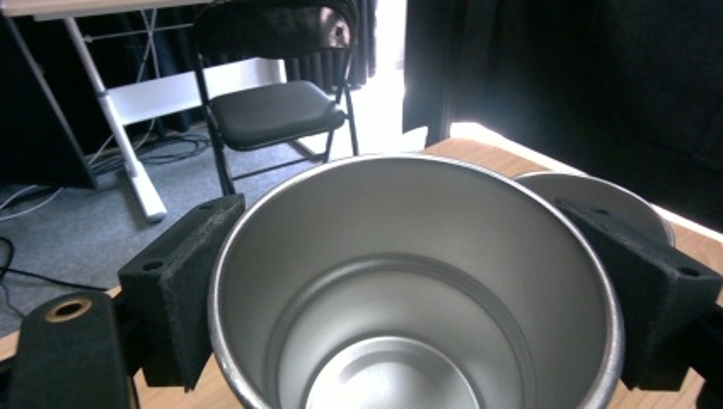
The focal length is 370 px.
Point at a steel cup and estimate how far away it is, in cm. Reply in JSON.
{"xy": [418, 290], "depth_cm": 10.8}
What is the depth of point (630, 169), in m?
1.20
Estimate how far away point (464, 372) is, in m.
0.10
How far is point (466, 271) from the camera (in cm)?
9.9
